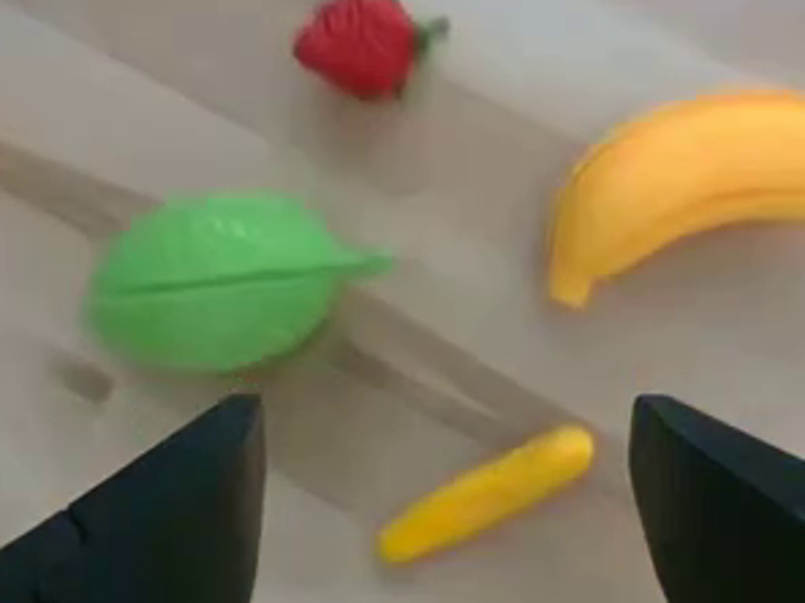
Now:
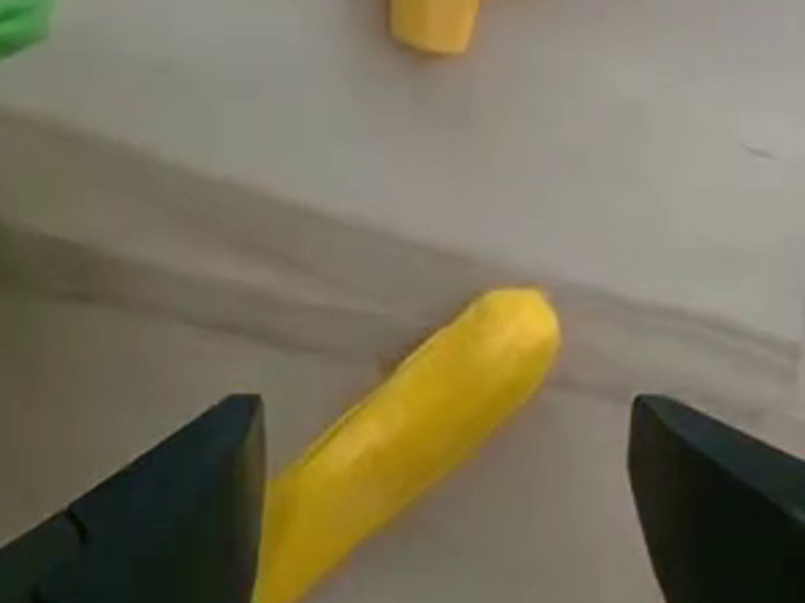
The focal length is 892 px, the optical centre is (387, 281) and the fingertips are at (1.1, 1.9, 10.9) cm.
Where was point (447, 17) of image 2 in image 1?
[575, 288]
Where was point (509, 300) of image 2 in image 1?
[570, 428]
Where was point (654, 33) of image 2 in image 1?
[696, 319]
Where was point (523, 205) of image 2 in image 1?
[595, 389]
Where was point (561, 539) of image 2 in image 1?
[580, 568]
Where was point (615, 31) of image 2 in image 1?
[673, 313]
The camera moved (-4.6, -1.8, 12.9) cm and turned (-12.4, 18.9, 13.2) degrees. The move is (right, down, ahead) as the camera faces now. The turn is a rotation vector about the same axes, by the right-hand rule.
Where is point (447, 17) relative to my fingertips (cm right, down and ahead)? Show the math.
In image 1: (575, 288)
Lens distortion: small
With the camera's turn undone = (575, 288) rotated by (12.4, -18.9, -13.2) degrees = (254, 84)
Parallax in x = 254 − 447 = -193 px
Pixels from centre = 254 − 387 = -133 px
Depth = (focal length × move right − pixels from centre × move ahead) ÷ parallax = (892 × (-4.6) − (-133) × 12.9) ÷ (-193) = (-4103.2 − (-1715.7)) ÷ (-193) = -2387.5 ÷ (-193) = 12.4 cm
Right of the camera = (x − centre x) × depth ÷ focal length = (447 − 387) × 12.4 ÷ 892 = 0.8 cm
Down from the camera = (y − centre y) × depth ÷ focal length = (17 − 281) × 12.4 ÷ 892 = -3.7 cm
Offset = (right, down, depth) − fingertips = (0.8, -3.7, 12.4) − (1.1, 1.9, 10.9) = (-0.3, -5.6, 1.5) cm
Would the fingertips close on that exact spot? no
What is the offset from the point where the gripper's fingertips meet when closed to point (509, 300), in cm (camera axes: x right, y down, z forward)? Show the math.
In image 1: (570, 428)
Lens distortion: small
With the camera's turn undone = (570, 428) rotated by (12.4, -18.9, -13.2) degrees = (280, 222)
Parallax in x = 280 − 509 = -229 px
Pixels from centre = 280 − 387 = -107 px
Depth = (focal length × move right − pixels from centre × move ahead) ÷ parallax = (892 × (-4.6) − (-107) × 12.9) ÷ (-229) = (-4103.2 − (-1380.3)) ÷ (-229) = -2722.9 ÷ (-229) = 11.9 cm
Right of the camera = (x − centre x) × depth ÷ focal length = (509 − 387) × 11.9 ÷ 892 = 1.6 cm
Down from the camera = (y − centre y) × depth ÷ focal length = (300 − 281) × 11.9 ÷ 892 = 0.3 cm
Offset = (right, down, depth) − fingertips = (1.6, 0.3, 11.9) − (1.1, 1.9, 10.9) = (0.5, -1.6, 1.0) cm
Would the fingertips close on that exact spot? maybe
